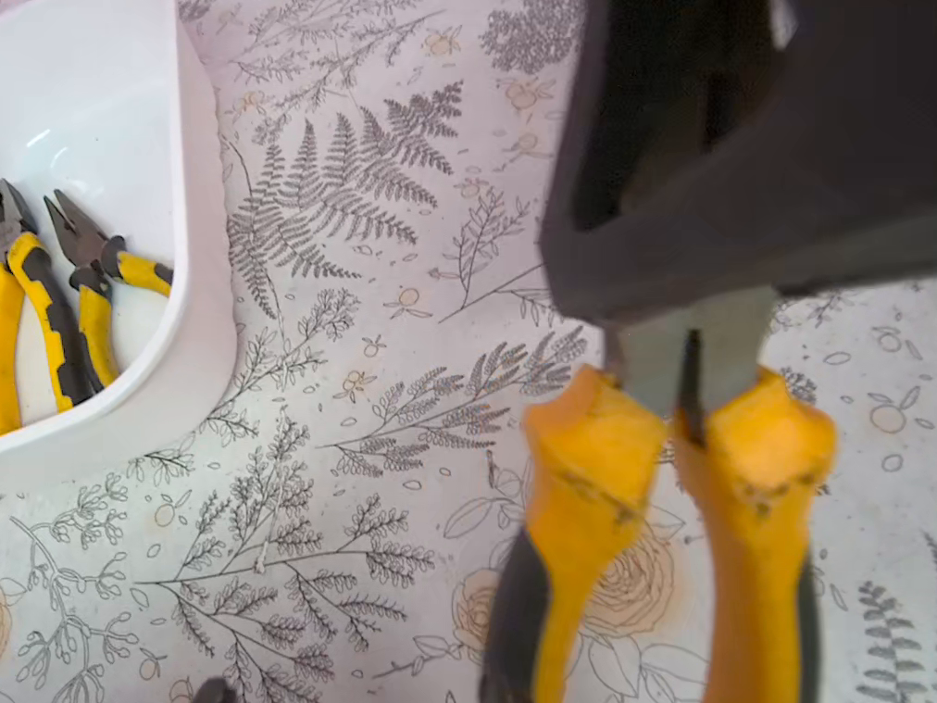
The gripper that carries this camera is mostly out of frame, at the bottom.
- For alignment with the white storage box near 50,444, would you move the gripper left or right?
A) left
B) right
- A
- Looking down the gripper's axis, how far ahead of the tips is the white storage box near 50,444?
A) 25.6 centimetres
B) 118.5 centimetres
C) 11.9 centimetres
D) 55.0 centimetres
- C
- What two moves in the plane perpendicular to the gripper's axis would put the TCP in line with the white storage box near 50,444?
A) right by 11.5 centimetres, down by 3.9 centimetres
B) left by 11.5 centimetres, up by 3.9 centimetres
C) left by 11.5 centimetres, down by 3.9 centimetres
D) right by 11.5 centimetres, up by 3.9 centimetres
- C
